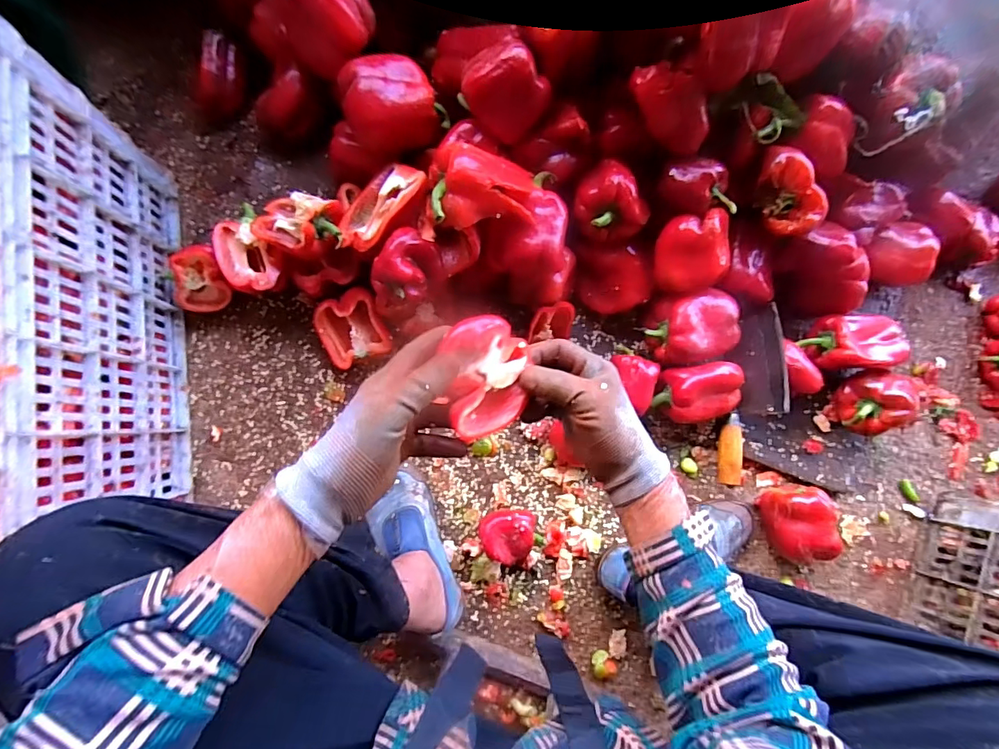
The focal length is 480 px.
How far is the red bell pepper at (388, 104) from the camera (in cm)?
57.7
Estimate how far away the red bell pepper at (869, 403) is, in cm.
67.5
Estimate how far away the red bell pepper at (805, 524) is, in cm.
67.0
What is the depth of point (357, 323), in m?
0.633
